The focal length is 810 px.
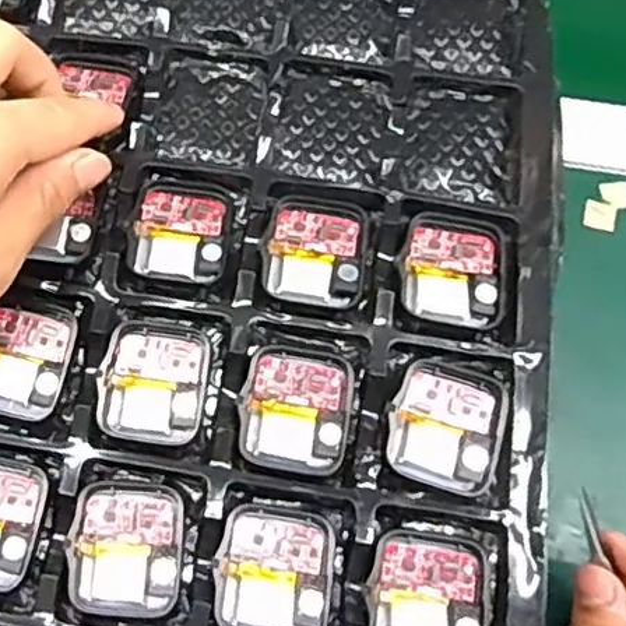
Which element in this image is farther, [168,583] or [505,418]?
[505,418]

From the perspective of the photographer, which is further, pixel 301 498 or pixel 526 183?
pixel 526 183

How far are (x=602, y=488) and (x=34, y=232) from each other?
0.983ft

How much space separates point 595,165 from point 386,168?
0.642 feet

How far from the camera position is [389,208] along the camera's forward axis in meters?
0.312

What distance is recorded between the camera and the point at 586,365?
446 millimetres

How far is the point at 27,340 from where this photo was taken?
0.281 meters

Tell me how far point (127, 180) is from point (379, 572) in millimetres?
166

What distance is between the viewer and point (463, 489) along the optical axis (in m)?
0.289

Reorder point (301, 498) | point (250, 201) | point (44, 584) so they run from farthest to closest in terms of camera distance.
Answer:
point (250, 201), point (301, 498), point (44, 584)

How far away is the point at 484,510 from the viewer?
28.4cm

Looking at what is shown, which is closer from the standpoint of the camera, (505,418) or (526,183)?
(505,418)

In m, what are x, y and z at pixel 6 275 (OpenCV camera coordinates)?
(-0.102, -0.012, 0.257)

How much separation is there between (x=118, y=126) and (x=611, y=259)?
0.278m

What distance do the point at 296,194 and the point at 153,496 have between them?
123 millimetres

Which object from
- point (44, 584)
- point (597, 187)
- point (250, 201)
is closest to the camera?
point (44, 584)

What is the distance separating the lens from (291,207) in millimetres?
307

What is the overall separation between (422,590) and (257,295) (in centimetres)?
11.3

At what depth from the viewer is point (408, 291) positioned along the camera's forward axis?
0.994ft

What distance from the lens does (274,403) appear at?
28.7cm

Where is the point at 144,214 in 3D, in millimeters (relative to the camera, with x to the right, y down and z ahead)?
(-64, -37, 301)

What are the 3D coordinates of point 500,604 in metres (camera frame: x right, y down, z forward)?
(0.059, 0.094, 0.277)

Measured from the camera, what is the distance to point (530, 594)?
27.4 cm
